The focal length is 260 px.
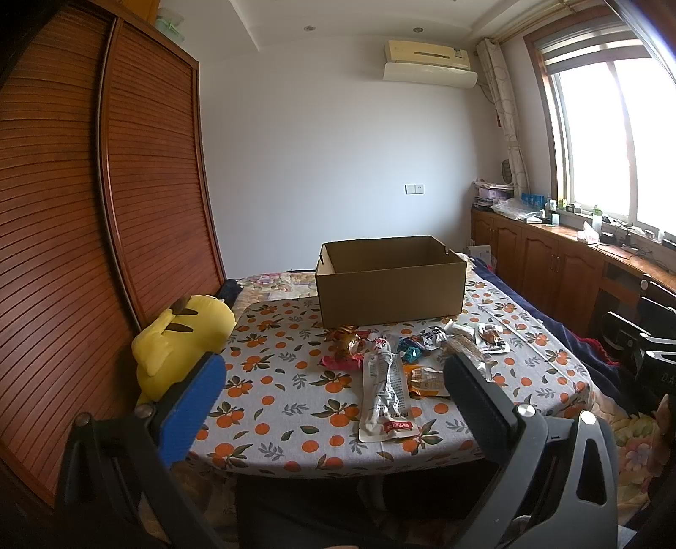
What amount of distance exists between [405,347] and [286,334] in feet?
0.807

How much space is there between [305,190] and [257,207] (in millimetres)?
450

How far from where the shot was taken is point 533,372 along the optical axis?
1.041 ft

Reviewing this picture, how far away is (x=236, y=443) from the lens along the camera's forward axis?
27.6 centimetres

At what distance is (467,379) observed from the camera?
0.087 meters

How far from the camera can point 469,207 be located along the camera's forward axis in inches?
86.62

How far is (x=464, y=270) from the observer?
47.8cm

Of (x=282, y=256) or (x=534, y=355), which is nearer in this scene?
(x=534, y=355)

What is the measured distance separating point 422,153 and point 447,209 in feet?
1.876

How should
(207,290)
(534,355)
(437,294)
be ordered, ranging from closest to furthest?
(534,355) → (437,294) → (207,290)

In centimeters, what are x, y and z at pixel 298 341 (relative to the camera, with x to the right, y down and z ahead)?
(-7.4, 12.1, 50.2)

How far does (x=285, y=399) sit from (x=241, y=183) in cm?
211.7

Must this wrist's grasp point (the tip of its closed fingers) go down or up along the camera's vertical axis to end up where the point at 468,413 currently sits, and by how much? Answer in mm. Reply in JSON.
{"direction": "down", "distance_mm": 17}

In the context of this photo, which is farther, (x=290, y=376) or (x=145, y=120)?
(x=145, y=120)

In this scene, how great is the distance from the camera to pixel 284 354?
18.10 inches

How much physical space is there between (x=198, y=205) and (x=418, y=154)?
1.823 m

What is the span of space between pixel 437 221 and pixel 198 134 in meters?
2.054

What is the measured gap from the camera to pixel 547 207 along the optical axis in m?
1.423

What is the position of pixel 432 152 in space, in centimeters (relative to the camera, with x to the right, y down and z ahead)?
(86.5, -113.7, 201.2)

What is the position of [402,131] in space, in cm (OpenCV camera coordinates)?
(57.8, -128.2, 194.1)

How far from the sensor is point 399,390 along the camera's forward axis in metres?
0.337

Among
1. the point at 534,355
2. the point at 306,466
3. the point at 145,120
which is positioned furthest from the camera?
the point at 145,120

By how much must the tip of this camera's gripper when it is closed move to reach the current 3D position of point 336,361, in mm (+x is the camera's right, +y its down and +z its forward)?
(0, 98, 278)

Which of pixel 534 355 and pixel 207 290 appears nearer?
pixel 534 355

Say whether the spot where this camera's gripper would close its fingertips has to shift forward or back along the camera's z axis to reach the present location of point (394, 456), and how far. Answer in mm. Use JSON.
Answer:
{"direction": "forward", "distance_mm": 117}

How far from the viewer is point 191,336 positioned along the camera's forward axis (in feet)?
2.091

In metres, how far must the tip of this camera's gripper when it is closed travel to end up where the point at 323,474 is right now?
0.234
